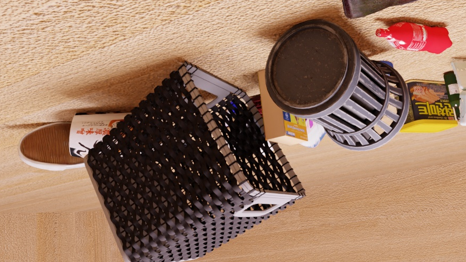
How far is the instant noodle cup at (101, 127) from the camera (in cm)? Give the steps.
Opposite edges: (72, 156), (118, 113)
Actual span ≈ 12.8 cm
Span in the image = sqrt((118 - 72)^2 + (156 - 113)^2) = 63 px
Focal length ≈ 480 px
Distance from the camera = focal length * actual span / span in the image = 480 * 12.8 / 63 = 97.5 cm
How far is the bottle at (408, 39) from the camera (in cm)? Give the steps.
Opposite edges: (375, 32), (452, 42)
Actual span ≈ 11.8 cm
Span in the image = sqrt((452 - 375)^2 + (42 - 32)^2) = 78 px
Distance from the camera = focal length * actual span / span in the image = 480 * 11.8 / 78 = 72.6 cm
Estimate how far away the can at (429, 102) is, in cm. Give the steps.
Opposite edges: (404, 124), (457, 124)
Actual span ≈ 11.9 cm
Span in the image = 457 - 404 = 53 px
Distance from the camera = focal length * actual span / span in the image = 480 * 11.9 / 53 = 107.8 cm
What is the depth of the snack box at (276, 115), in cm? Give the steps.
Opposite edges: (264, 70), (272, 141)
Actual span ≈ 13.1 cm
Span in the image = sqrt((272 - 264)^2 + (141 - 70)^2) = 71 px
Distance from the camera = focal length * actual span / span in the image = 480 * 13.1 / 71 = 88.6 cm
